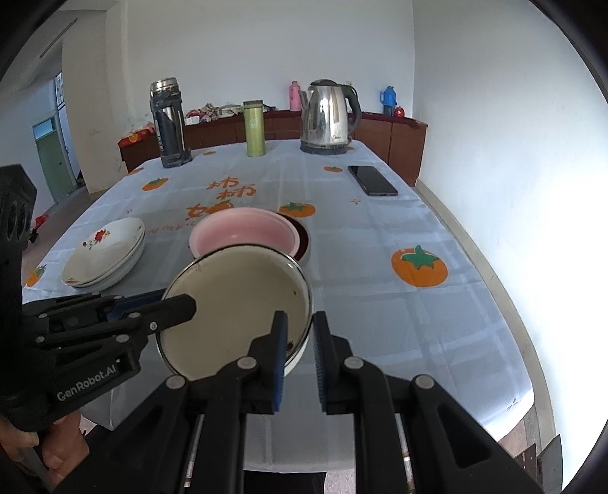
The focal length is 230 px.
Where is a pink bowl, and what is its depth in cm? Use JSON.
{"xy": [243, 236], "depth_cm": 28.3}
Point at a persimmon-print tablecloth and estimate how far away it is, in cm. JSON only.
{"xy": [380, 304], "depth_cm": 24.8}
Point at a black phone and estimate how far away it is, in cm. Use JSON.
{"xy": [372, 180], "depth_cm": 49.0}
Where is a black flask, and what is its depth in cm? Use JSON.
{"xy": [169, 121], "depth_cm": 58.3}
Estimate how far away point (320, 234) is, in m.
0.348
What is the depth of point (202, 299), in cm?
16.0
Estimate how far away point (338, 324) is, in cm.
23.0
